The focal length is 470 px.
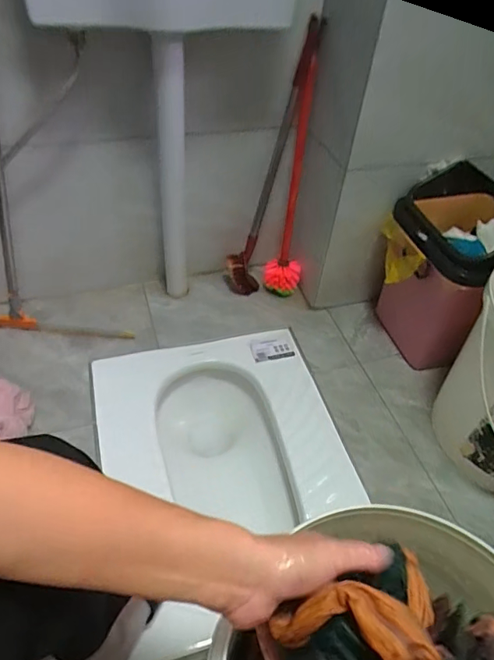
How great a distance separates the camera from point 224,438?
102.6 cm

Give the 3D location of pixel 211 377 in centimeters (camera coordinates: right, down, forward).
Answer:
(-7.6, 10.1, 100.5)

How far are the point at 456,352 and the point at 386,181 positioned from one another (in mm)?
348

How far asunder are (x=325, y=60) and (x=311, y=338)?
1.797ft

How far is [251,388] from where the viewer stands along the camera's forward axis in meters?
0.992

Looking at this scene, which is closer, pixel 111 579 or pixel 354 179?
pixel 111 579

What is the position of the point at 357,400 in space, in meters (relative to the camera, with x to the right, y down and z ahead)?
(0.222, 0.142, 0.946)

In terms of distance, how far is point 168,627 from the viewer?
65.5 cm

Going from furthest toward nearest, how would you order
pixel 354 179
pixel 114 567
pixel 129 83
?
pixel 354 179, pixel 129 83, pixel 114 567

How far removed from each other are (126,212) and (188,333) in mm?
289

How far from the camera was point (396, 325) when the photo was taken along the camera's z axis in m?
0.982

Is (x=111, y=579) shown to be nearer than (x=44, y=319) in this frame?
Yes

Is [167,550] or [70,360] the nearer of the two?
[167,550]

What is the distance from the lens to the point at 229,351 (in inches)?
39.64

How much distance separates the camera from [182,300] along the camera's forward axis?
1.105 meters

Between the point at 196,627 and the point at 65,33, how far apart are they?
821 millimetres

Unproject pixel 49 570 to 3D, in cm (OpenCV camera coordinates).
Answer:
(-11.8, 14.3, 28.0)

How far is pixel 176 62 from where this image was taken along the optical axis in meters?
0.704

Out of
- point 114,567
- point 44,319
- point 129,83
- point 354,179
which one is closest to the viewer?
point 114,567

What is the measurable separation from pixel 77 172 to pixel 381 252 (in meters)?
0.639

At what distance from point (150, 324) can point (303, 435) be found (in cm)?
41.3

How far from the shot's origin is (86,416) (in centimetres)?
89.3

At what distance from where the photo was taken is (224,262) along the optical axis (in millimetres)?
1118
